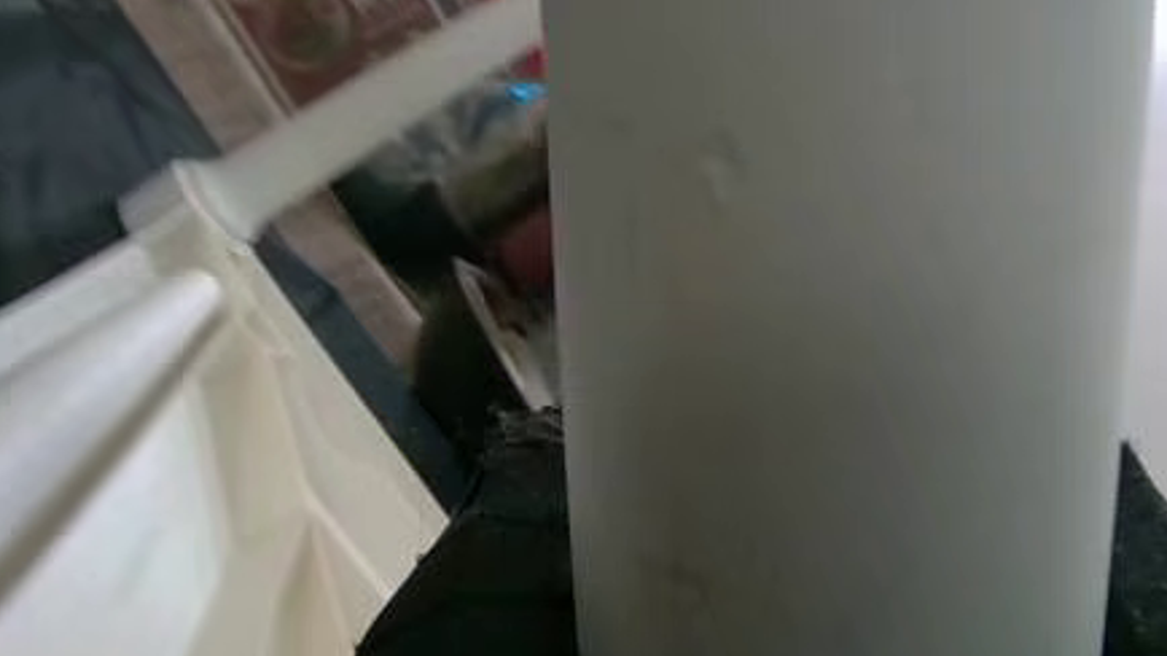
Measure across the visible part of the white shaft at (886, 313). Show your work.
True size ≈ 3.1 cm
Opposite edges: (560, 313), (1125, 313)
Size in the image = 1125 − 560 = 565 px
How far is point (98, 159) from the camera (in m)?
0.532
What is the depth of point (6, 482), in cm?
25.2
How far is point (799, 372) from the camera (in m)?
0.054
